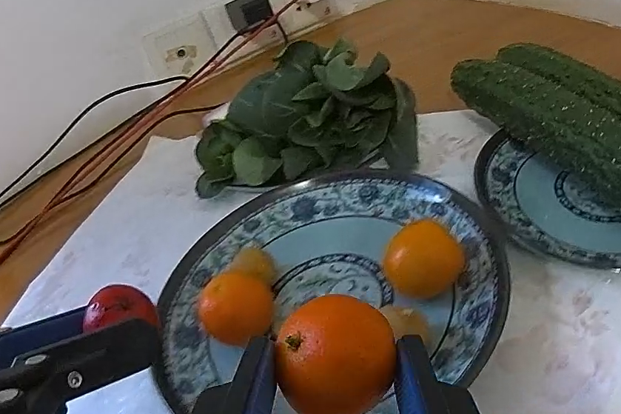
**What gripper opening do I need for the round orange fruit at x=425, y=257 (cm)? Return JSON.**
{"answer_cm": 3.3}

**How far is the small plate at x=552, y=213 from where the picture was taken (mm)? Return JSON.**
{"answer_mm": 222}

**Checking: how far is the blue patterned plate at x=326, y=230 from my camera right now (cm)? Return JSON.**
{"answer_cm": 25.7}

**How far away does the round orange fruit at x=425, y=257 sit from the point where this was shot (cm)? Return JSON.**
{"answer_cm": 18.7}

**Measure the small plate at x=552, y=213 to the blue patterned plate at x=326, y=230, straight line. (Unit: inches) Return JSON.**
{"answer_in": 4.9}

